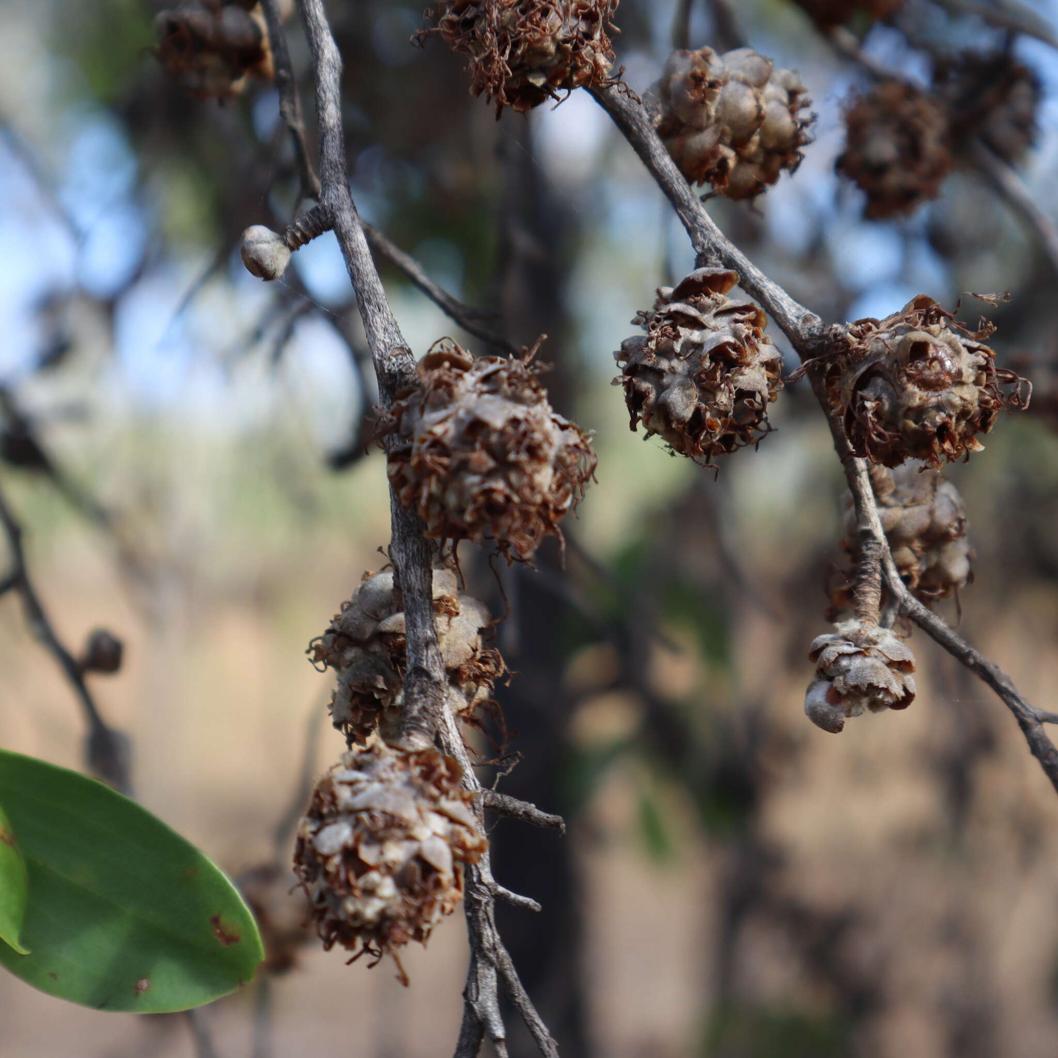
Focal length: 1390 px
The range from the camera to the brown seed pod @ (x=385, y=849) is five inches.
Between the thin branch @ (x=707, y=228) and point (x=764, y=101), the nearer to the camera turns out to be the thin branch @ (x=707, y=228).
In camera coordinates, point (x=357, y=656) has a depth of six inches.
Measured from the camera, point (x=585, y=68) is six inches away.
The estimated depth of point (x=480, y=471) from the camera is five inches.
